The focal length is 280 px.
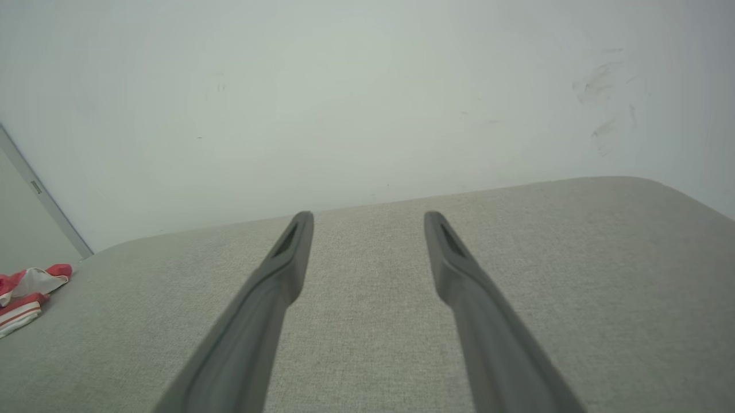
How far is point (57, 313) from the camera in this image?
0.39m

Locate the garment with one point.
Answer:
(26, 295)

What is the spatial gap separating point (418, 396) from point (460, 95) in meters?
0.51

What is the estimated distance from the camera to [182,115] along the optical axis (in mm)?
637

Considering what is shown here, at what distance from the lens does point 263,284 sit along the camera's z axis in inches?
2.97

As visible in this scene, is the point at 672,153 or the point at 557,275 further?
the point at 672,153

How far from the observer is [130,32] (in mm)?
569

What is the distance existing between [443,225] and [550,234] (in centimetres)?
28.9

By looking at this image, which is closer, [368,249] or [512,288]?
[512,288]

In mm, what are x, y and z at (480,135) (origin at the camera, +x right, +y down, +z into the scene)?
(235, -140, 570)

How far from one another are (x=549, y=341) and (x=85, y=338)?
0.50 m

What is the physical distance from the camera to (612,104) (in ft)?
1.67

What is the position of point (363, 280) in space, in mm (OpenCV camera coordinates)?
(-3, 85, 309)

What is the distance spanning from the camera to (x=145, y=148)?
0.69 m

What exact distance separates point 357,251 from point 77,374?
329 millimetres

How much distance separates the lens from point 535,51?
49.2cm

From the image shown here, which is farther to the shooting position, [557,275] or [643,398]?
[557,275]

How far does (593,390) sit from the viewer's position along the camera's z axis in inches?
6.93
